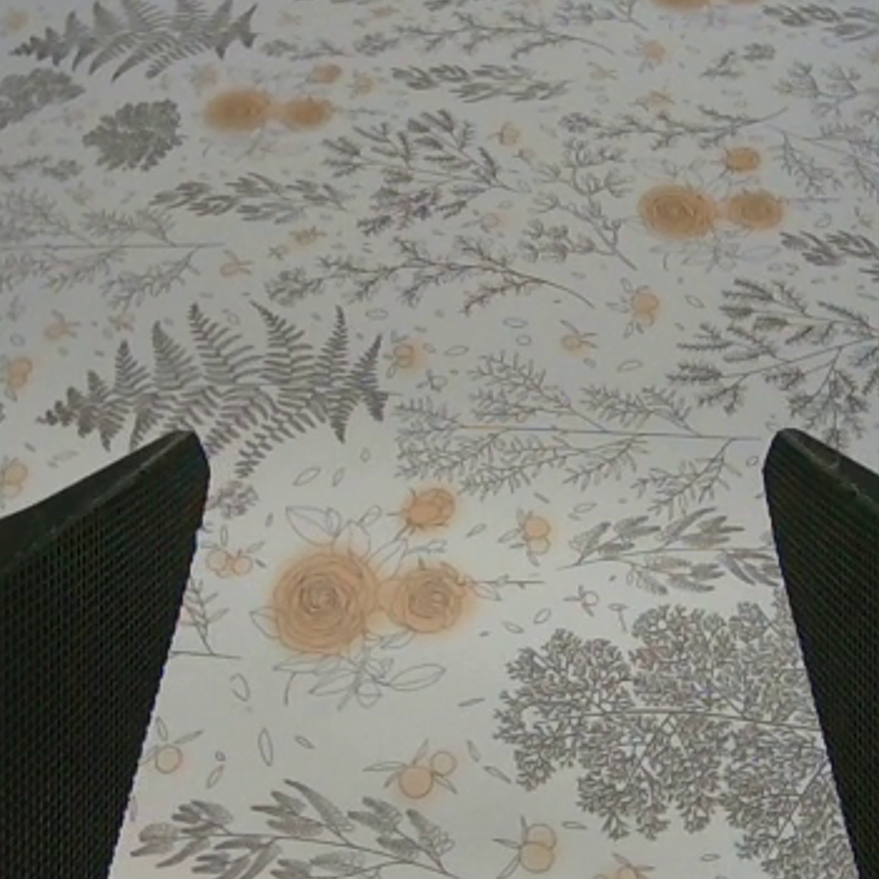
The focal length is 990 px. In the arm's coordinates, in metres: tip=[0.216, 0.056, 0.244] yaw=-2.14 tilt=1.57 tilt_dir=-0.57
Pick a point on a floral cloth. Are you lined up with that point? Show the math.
Floral cloth: pixel (487, 251)
Going straight down, the gripper lands at: (518, 831)
Gap right in the image ≈ -0.014 m
Gap up in the image ≈ 0.268 m
Image right, in the arm's axes = (cos(yaw), sin(yaw)) = (cos(-2.14), sin(-2.14)) = (-0.539, -0.842)
Image up, in the arm's axes = (-sin(yaw), cos(yaw)) = (0.842, -0.539)
Move = gap right * image right + gap up * image up = -0.014 * (-0.539, -0.842) + 0.268 * (0.842, -0.539) = (0.233, -0.133) m
Goal = tip + move = (0.216, 0.056) + (0.233, -0.133) = (0.449, -0.077) m
Distance to move = sqrt(0.233^2 + (-0.133)^2) = 0.268 m
Lined up (within 0.02 m)? 0.268 >= 0.02, so no
